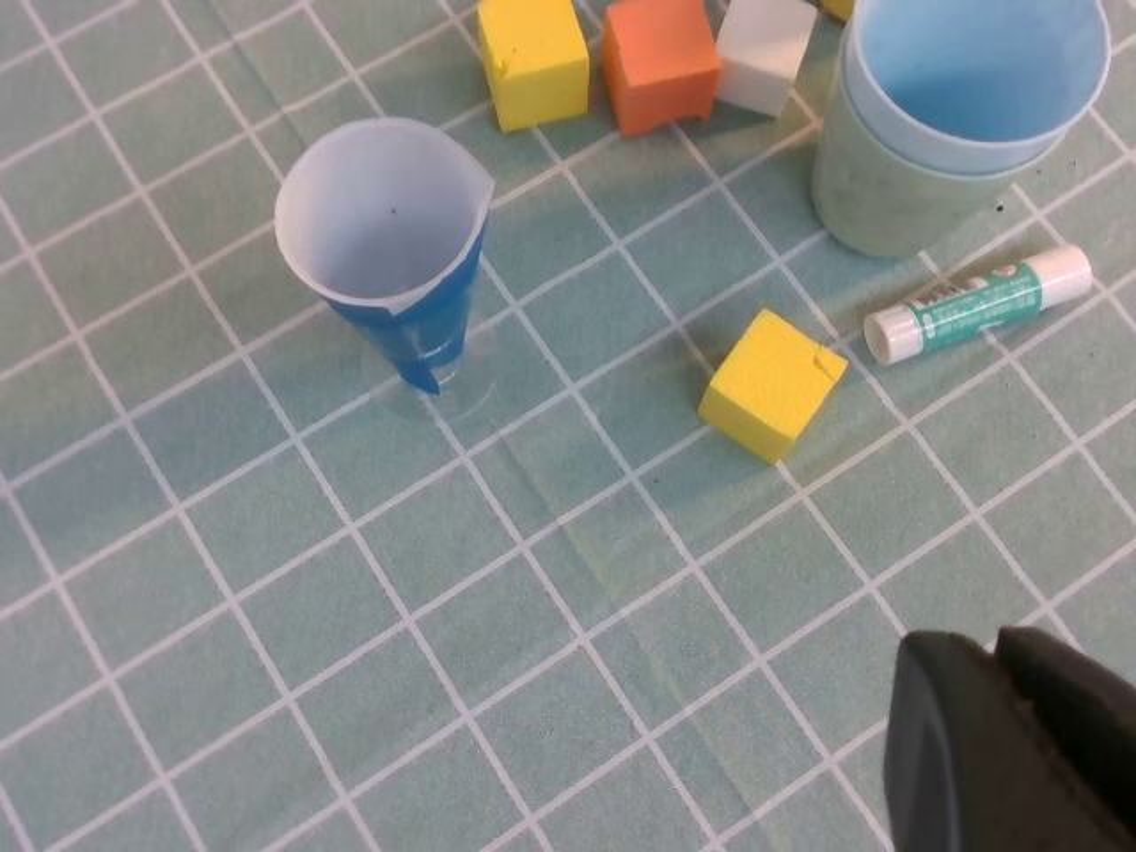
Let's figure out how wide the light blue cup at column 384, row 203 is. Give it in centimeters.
5.9
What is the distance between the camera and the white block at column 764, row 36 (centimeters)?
41.1
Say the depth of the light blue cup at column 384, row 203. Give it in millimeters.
322
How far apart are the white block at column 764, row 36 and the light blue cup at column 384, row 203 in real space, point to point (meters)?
0.177
